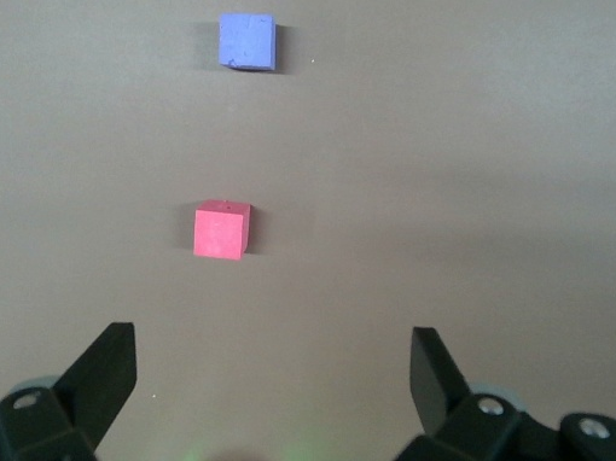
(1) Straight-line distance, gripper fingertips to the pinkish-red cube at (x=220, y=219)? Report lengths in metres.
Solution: Approx. 0.423 m.
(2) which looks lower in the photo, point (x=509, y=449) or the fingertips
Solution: Point (x=509, y=449).
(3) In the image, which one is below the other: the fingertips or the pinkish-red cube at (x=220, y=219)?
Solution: The fingertips.
